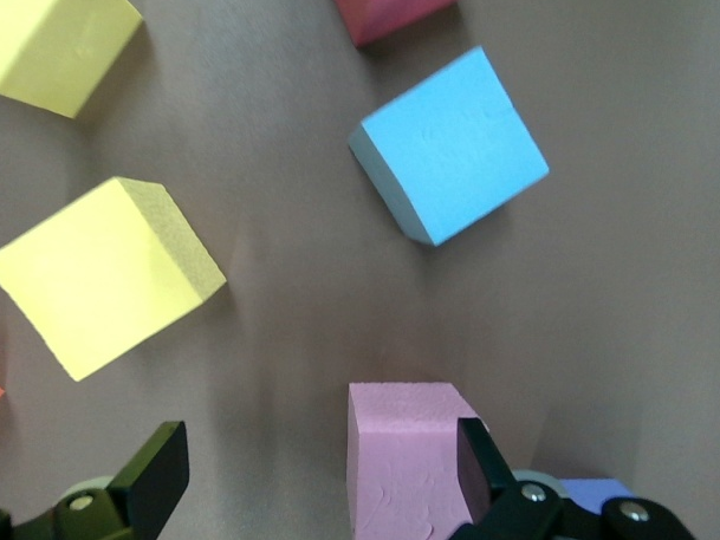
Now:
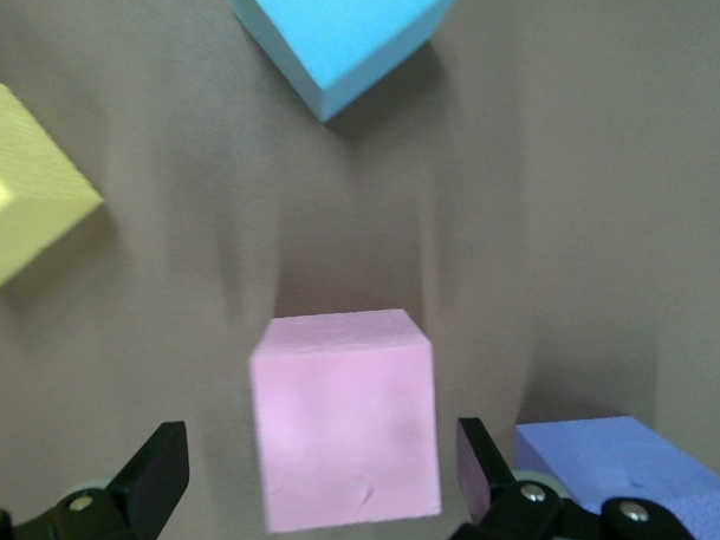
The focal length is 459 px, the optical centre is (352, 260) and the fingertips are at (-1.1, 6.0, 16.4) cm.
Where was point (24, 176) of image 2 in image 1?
[198, 277]
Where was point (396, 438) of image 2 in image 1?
[453, 496]
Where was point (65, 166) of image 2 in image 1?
[205, 254]
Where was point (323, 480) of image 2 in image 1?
[398, 522]
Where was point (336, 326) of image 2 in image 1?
[406, 399]
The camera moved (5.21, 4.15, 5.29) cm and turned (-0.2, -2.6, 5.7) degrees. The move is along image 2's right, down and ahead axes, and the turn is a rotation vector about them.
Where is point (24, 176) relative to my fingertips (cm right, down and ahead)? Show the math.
In image 1: (198, 277)
Lens distortion: small
With the camera's turn undone = (198, 277) rotated by (0.2, 2.6, -5.7) degrees = (223, 289)
Shift in x = 223 - 24 = 199 px
Pixels from centre = 223 - 352 = -129 px
Depth = (focal length * move right - pixels from centre * move ahead) / shift = (459 * 5.21 - (-129) * 5.29) / 199 = (2391.39 - (-682.41)) / 199 = 3073.8 / 199 = 15.4 cm
Right of the camera: about -11.2 cm
Down from the camera: about -2.9 cm
From the fingertips = (right, down, depth) - fingertips = (-11.2, -2.9, 15.4) - (-1.1, 6.0, 16.4) = (-10.1, -8.9, -1.0) cm
Would the fingertips close on that exact spot? no
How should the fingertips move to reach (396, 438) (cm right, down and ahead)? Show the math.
In image 1: (453, 496)
Lens distortion: small
With the camera's turn undone = (453, 496) rotated by (0.2, 2.6, -5.7) degrees = (498, 485)
Shift in x = 498 - 396 = 102 px
Pixels from centre = 498 - 352 = 146 px
Depth = (focal length * move right - pixels from centre * move ahead) / shift = (459 * 5.21 - 146 * 5.29) / 102 = (2391.39 - 772.34) / 102 = 1619.05 / 102 = 15.9 cm
Right of the camera = (x - centre x) * depth / focal length = (396 - 352) * 15.9 / 459 = 1.5 cm
Down from the camera = (y - centre y) * depth / focal length = (438 - 260) * 15.9 / 459 = 6.2 cm
From the fingertips = (right, down, depth) - fingertips = (1.5, 6.2, 15.9) - (-1.1, 6.0, 16.4) = (2.6, 0.2, -0.5) cm
Would the fingertips close on that exact spot? maybe
